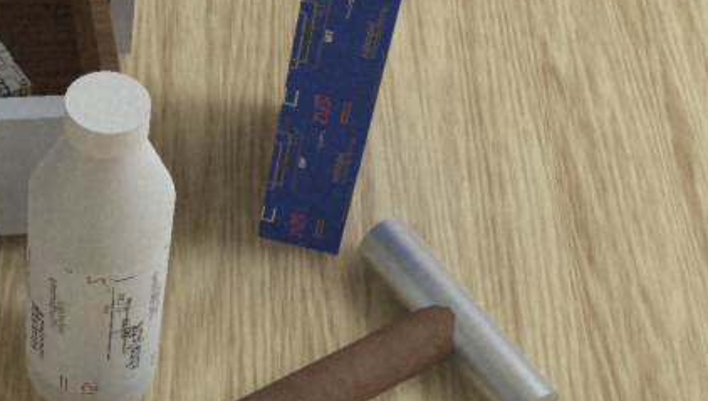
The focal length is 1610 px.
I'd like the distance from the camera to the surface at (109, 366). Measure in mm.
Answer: 637
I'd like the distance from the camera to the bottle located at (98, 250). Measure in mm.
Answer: 580
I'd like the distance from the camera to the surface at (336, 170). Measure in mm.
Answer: 697
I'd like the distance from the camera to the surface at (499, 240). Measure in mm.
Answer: 762
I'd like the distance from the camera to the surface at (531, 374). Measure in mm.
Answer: 679
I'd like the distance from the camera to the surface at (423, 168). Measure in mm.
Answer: 784
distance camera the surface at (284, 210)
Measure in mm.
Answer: 722
